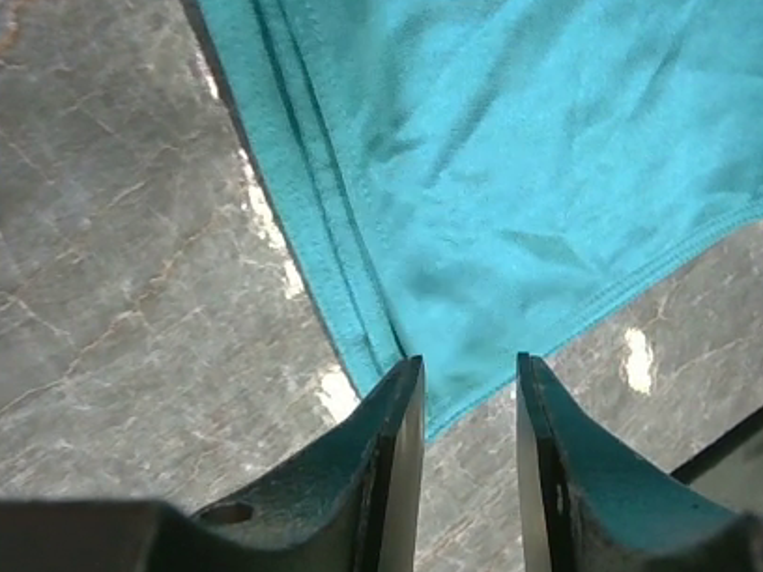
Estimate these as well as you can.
**Question:** How far the fingers are from the cloth at 530,62? Measure in inches.
**Answer:** 4.6

